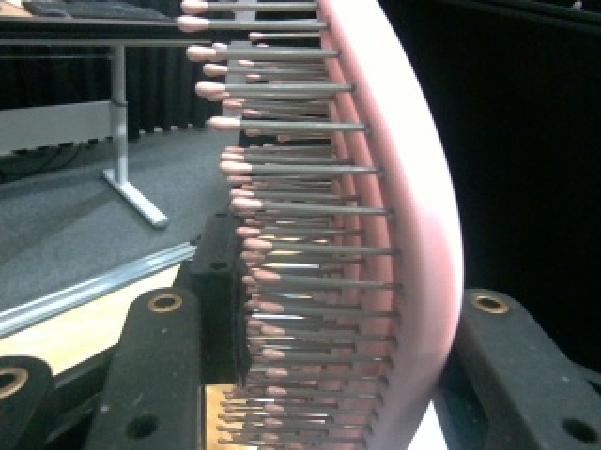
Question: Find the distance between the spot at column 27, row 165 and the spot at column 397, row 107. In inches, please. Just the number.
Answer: 83.6

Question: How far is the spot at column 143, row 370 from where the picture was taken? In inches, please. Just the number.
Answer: 2.2

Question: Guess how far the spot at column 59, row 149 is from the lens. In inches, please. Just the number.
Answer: 75.7

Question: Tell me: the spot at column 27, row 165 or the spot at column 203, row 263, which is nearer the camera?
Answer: spot at column 203, row 263

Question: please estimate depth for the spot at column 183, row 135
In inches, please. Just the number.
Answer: 93.1

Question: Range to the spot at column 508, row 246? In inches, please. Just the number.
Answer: 43.4

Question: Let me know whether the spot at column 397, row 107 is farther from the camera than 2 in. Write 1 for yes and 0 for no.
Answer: 1

